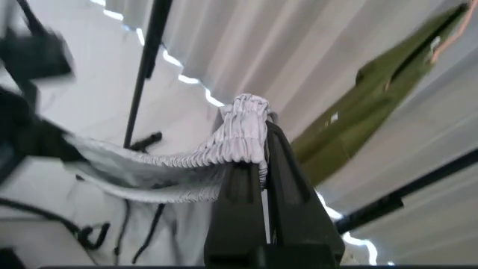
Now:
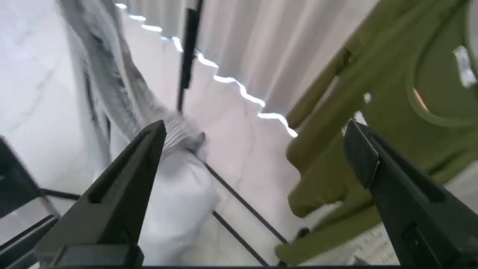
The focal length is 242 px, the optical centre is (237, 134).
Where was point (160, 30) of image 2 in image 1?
[121, 18]
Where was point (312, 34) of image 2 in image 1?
[284, 44]
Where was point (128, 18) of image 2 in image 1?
[86, 0]
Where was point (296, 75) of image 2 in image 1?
[264, 84]
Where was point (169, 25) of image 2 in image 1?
[133, 15]
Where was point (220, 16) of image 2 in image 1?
[191, 14]
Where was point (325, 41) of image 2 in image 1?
[295, 52]
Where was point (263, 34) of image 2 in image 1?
[234, 38]
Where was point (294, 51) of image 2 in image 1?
[264, 58]
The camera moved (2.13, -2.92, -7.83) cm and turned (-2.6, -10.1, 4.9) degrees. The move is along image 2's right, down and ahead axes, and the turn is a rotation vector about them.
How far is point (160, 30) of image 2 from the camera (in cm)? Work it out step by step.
Match in image 1: (121, 18)
Lens distortion: small
With the camera's turn undone = (121, 18) rotated by (2.6, 10.1, -4.9) degrees = (159, 21)
Parallax in y = 21 − 30 = -9 px, too small to triangulate
Depth by eye ≈ 180.3 cm
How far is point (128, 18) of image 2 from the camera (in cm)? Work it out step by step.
Match in image 1: (86, 0)
Lens distortion: small
With the camera's turn undone = (86, 0) rotated by (2.6, 10.1, -4.9) degrees = (127, 9)
Parallax in y = 9 − 18 = -9 px, too small to triangulate
Depth by eye ≈ 186.1 cm
